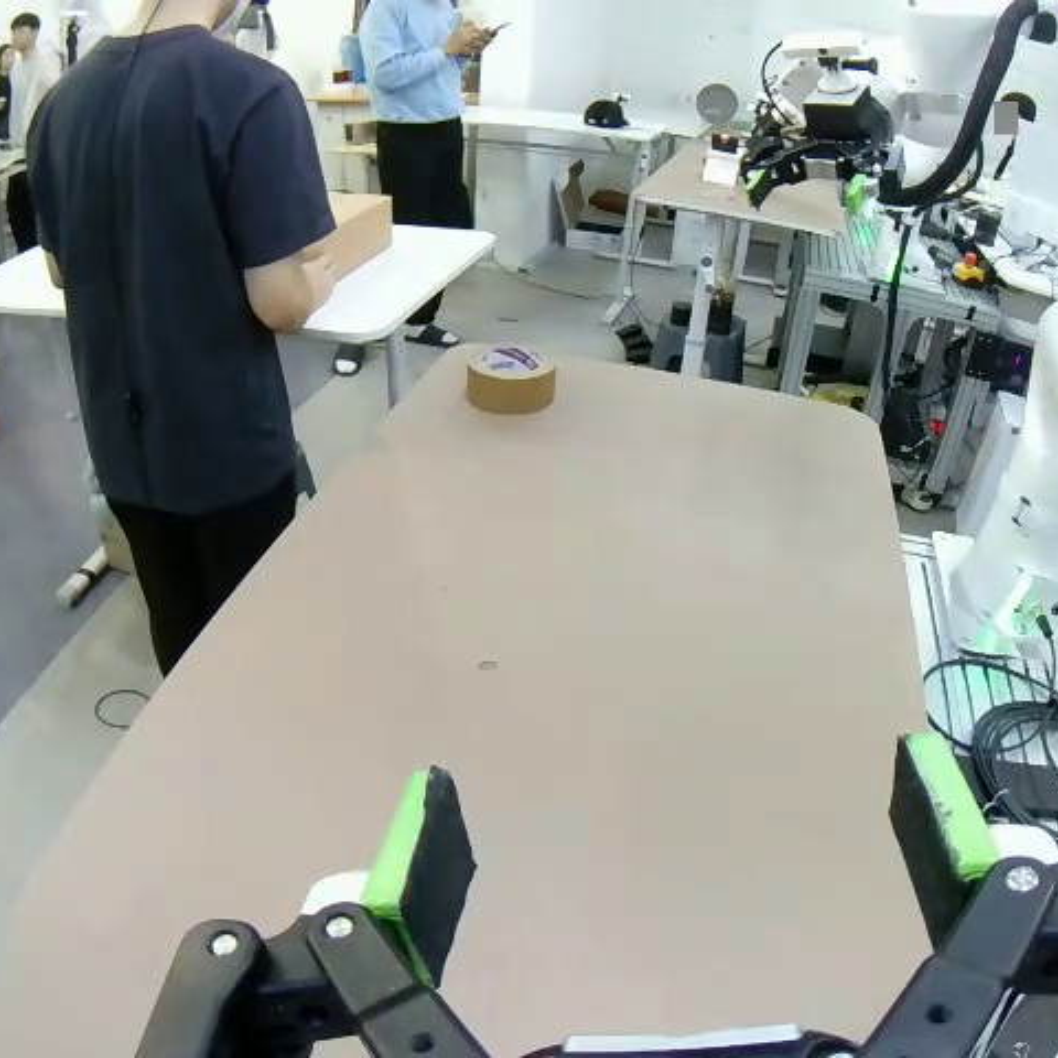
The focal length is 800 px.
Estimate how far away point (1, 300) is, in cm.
119.0
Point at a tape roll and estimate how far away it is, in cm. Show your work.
Location: (508, 380)
Edges: (468, 381), (554, 381)
Apparent span = 554 - 468 = 86 px
Physical span ~ 10.3 cm
Depth = focal length * physical span / apparent span = 800 * 10.3 / 86 = 95.8 cm
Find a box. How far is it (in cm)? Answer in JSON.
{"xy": [362, 236], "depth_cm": 134.5}
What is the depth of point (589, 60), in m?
4.09
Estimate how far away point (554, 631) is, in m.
0.65
